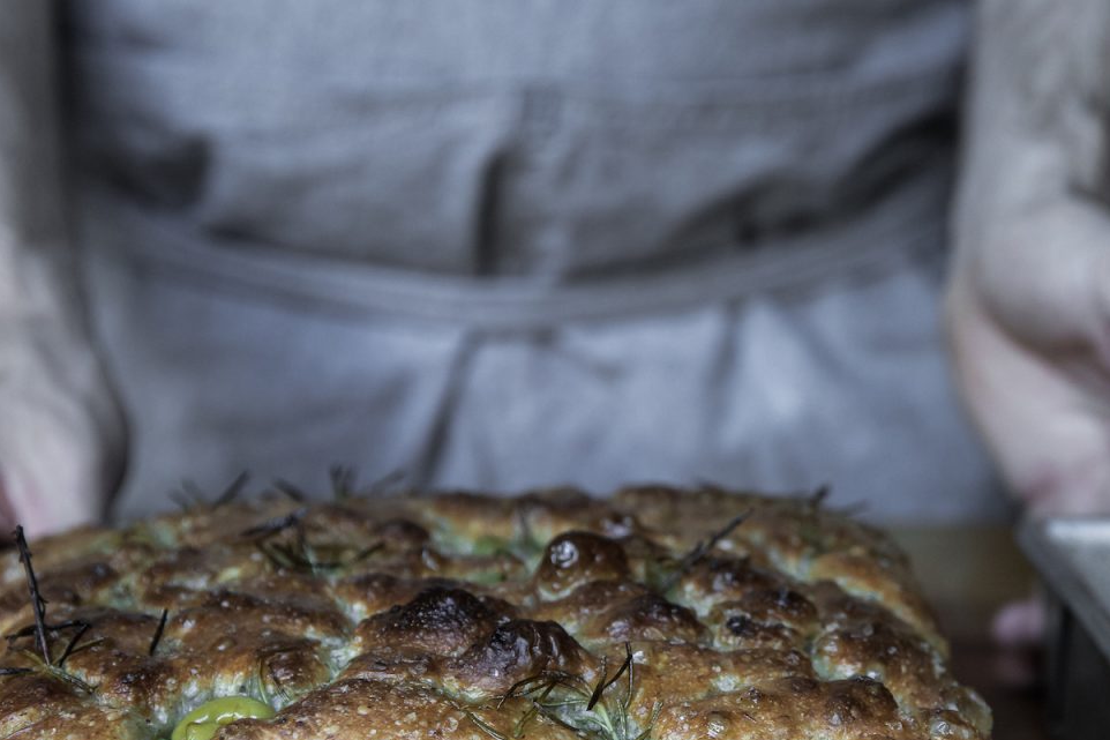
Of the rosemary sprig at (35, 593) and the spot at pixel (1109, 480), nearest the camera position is the rosemary sprig at (35, 593).
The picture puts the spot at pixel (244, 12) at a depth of 94.4 cm.
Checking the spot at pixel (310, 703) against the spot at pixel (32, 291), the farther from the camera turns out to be the spot at pixel (32, 291).
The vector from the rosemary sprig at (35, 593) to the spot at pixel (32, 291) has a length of 24.3 cm.
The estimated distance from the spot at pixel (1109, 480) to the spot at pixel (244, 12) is 30.4 cm.
